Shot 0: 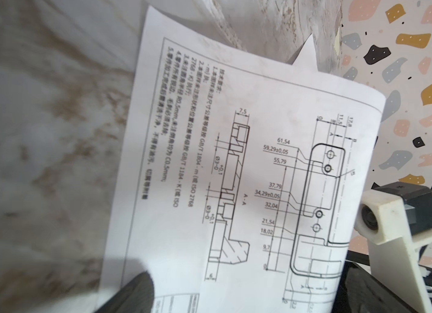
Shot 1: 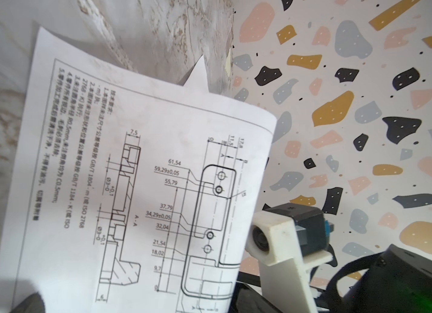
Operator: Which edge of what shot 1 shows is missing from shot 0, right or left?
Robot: Right
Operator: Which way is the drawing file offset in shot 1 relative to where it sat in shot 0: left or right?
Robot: Left
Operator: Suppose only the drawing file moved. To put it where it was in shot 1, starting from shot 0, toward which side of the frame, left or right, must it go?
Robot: Left
